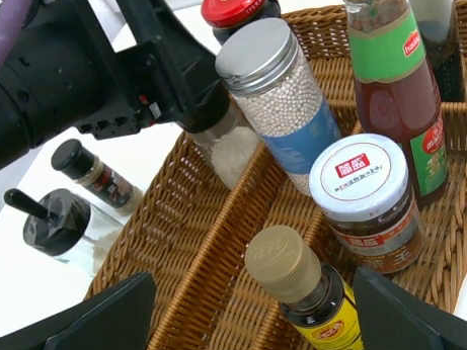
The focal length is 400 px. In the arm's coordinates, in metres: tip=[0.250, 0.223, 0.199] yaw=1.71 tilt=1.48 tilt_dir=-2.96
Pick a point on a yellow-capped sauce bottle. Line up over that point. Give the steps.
Yellow-capped sauce bottle: at (315, 298)
Where the gripper would land: (332, 346)
Offset right in the picture: about 0.006 m (measured in the arm's xy plane; from this camera angle, the point appears left of the landing spot)
Offset up in the picture: about 0.010 m
Picture right, in the arm's axes = (cos(yaw), sin(yaw)) = (cos(1.71), sin(1.71)) = (-0.139, 0.990)
Picture up, in the arm's axes = (-sin(yaw), cos(yaw)) = (-0.990, -0.139)
Move = offset right * picture right + offset up * picture up = 0.006 * (-0.139, 0.990) + 0.010 * (-0.990, -0.139) = (-0.011, 0.005) m
Goal = tip + move = (0.250, 0.223) + (-0.011, 0.005) = (0.239, 0.228) m
Length of the move = sqrt((-0.011)^2 + 0.005^2) = 0.012 m
Lined up already (within 0.02 m)? 0.012 < 0.02, so yes
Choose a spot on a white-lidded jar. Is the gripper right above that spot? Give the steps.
White-lidded jar: at (360, 183)
Where the gripper would land: (332, 346)
Offset right in the picture: about 0.034 m
Offset up in the picture: about 0.089 m
Picture right, in the arm's axes = (cos(yaw), sin(yaw)) = (cos(1.71), sin(1.71)) = (-0.139, 0.990)
Picture up, in the arm's axes = (-sin(yaw), cos(yaw)) = (-0.990, -0.139)
Move = offset right * picture right + offset up * picture up = 0.034 * (-0.139, 0.990) + 0.089 * (-0.990, -0.139) = (-0.093, 0.021) m
Goal = tip + move = (0.250, 0.223) + (-0.093, 0.021) = (0.157, 0.244) m
Length of the move = sqrt((-0.093)^2 + 0.021^2) = 0.095 m
Lined up (within 0.02 m)? 0.095 >= 0.02, so no
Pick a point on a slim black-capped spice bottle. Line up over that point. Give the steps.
Slim black-capped spice bottle: at (74, 160)
Where the gripper would land: (332, 346)
Offset right in the picture: about -0.251 m
Offset up in the picture: about 0.227 m
Picture right, in the arm's axes = (cos(yaw), sin(yaw)) = (cos(1.71), sin(1.71)) = (-0.139, 0.990)
Picture up, in the arm's axes = (-sin(yaw), cos(yaw)) = (-0.990, -0.139)
Move = offset right * picture right + offset up * picture up = -0.251 * (-0.139, 0.990) + 0.227 * (-0.990, -0.139) = (-0.190, -0.280) m
Goal = tip + move = (0.250, 0.223) + (-0.190, -0.280) = (0.060, -0.057) m
Length of the move = sqrt((-0.190)^2 + (-0.280)^2) = 0.338 m
Lined up already (within 0.02 m)? 0.338 >= 0.02, so no
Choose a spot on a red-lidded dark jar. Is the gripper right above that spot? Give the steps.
Red-lidded dark jar: at (236, 3)
Where the gripper would land: (332, 346)
Offset right in the picture: about -0.032 m
Offset up in the picture: about 0.278 m
Picture right, in the arm's axes = (cos(yaw), sin(yaw)) = (cos(1.71), sin(1.71)) = (-0.139, 0.990)
Picture up, in the arm's axes = (-sin(yaw), cos(yaw)) = (-0.990, -0.139)
Move = offset right * picture right + offset up * picture up = -0.032 * (-0.139, 0.990) + 0.278 * (-0.990, -0.139) = (-0.271, -0.070) m
Goal = tip + move = (0.250, 0.223) + (-0.271, -0.070) = (-0.021, 0.153) m
Length of the move = sqrt((-0.271)^2 + (-0.070)^2) = 0.280 m
Lined up (within 0.02 m)? 0.280 >= 0.02, so no
